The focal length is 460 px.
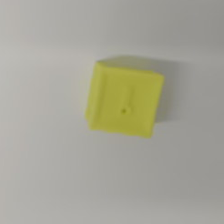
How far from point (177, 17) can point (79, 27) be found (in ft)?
0.295

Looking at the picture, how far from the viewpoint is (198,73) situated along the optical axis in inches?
17.68

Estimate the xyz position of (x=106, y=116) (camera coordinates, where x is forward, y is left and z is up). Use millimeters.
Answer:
(393, 5, -3)

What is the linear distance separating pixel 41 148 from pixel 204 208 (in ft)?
0.576

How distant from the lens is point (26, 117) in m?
0.434

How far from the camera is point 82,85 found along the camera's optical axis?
1.429 ft

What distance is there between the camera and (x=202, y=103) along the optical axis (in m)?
0.455

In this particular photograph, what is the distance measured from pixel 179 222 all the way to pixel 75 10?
0.770 feet

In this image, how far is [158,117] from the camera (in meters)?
0.452

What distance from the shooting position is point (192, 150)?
0.463 m

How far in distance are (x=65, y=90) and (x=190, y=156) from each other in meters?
0.139

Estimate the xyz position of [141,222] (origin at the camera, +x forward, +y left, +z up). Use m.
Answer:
(0.470, -0.030, -0.113)

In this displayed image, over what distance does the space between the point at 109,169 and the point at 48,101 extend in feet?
0.298

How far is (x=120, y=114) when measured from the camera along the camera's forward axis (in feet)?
1.300

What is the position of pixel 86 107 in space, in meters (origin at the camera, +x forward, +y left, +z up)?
(0.429, 0.023, 0.004)

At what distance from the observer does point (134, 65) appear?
1.440 ft

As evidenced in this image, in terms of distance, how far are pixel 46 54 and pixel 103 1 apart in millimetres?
70

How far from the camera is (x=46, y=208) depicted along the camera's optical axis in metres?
0.454
